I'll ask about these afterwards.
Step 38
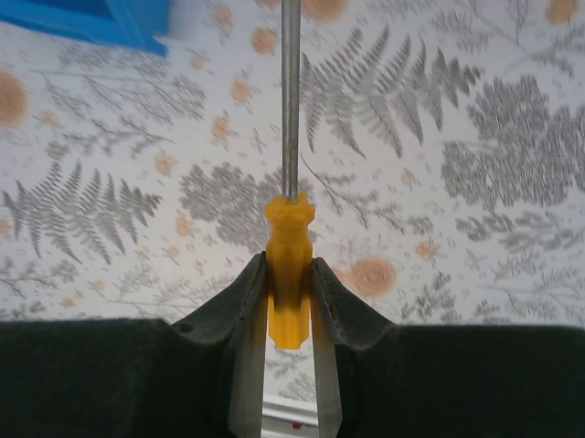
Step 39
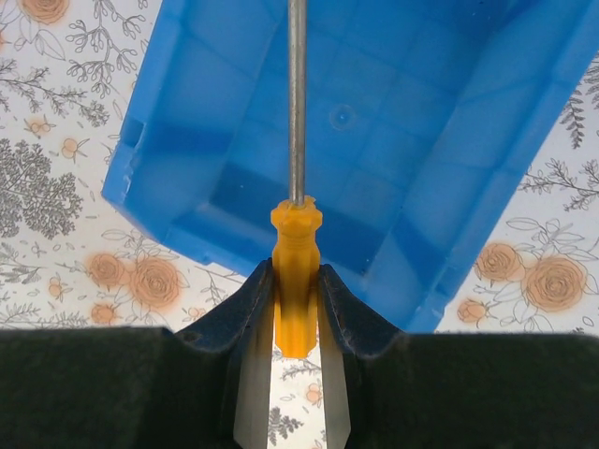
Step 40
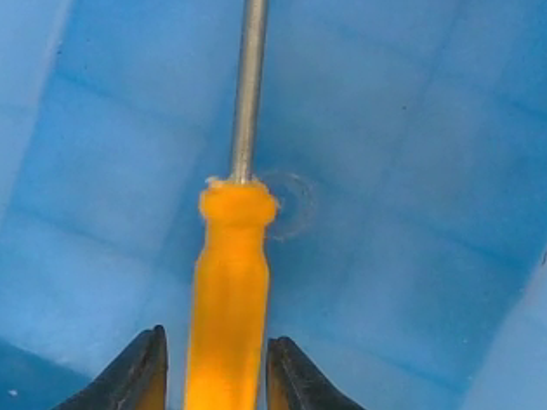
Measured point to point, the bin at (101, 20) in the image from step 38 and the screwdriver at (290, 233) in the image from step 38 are 220 mm apart.
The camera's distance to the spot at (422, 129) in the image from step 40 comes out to 165 mm.
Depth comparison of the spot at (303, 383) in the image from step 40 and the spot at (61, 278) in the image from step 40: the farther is the spot at (61, 278) in the image from step 40.
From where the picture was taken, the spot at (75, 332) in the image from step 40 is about 169 mm away.
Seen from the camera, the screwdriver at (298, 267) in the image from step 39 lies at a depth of 134 mm.
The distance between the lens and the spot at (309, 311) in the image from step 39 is 145 mm.
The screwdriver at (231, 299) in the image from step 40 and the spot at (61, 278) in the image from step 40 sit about 49 mm from each other.
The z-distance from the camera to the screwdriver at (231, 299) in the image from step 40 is 146 mm.
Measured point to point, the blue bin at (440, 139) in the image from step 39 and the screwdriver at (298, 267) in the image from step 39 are 153 mm apart.
